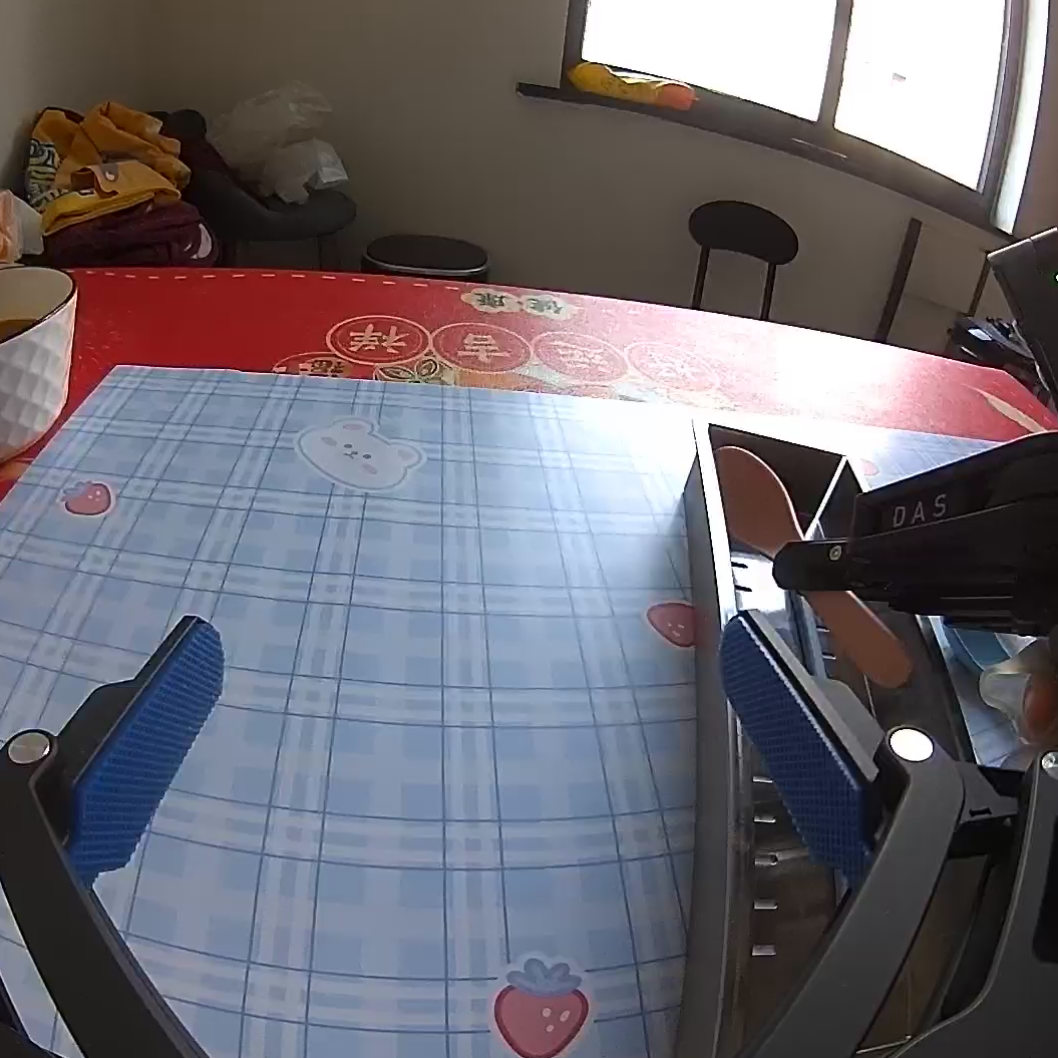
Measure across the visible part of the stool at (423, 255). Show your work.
Actual span ≈ 22.7 cm
Endpoints: (365, 251), (488, 261)
Span in the image = √((488 − 365)² + (261 − 251)²) = 123 px
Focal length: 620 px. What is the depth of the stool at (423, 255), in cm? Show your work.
Distance = focal length × actual span ÷ span in the image = 620 × 22.7 ÷ 123 = 114.4 cm
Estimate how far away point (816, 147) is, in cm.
111.7
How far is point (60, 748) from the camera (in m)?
0.06
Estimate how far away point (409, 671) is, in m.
0.20
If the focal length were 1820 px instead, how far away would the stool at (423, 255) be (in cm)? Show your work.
Distance = focal length × actual span ÷ span in the image = 1820 × 22.7 ÷ 123 = 335.9 cm
